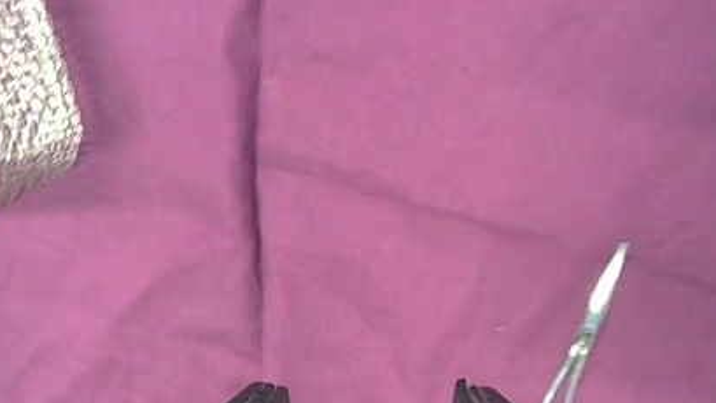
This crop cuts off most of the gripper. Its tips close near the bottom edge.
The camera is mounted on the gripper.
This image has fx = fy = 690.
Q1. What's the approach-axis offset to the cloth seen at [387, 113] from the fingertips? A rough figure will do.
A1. I'd say 14 cm.

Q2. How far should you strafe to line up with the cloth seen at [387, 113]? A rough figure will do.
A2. From here, 1 cm right.

